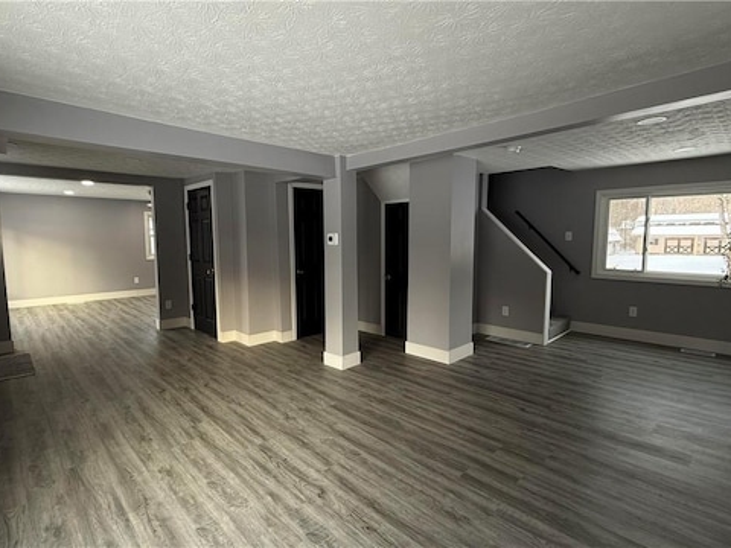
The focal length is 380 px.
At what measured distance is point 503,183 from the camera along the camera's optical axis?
6.26 metres

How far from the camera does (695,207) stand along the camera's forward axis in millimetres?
5029

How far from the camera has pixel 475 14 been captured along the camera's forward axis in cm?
148

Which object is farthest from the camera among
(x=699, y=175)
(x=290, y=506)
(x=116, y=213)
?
(x=116, y=213)

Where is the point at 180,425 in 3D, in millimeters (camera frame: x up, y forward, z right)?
(-1172, 2840, -1438)

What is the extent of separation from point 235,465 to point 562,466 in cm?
206

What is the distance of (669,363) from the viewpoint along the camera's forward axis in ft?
14.5

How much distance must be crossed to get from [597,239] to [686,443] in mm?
3470

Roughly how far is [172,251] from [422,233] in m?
3.93

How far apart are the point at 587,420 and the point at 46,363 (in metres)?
5.49

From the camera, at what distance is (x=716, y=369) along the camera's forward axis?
4.21 m

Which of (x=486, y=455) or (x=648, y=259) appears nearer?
(x=486, y=455)

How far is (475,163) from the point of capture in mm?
4552

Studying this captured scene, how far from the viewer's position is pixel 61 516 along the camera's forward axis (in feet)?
6.13

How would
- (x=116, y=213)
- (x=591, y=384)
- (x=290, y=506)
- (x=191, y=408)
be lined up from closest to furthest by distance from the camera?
1. (x=290, y=506)
2. (x=191, y=408)
3. (x=591, y=384)
4. (x=116, y=213)

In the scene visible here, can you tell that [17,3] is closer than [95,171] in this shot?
Yes

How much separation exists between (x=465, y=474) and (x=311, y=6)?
251 centimetres

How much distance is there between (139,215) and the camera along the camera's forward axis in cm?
866

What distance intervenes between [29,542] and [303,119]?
9.20 ft

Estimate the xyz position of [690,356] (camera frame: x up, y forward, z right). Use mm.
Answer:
(-968, 4616, 3772)

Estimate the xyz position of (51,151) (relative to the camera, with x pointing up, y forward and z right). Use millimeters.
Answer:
(1300, 3820, -3344)

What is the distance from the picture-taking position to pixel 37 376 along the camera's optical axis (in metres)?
3.72
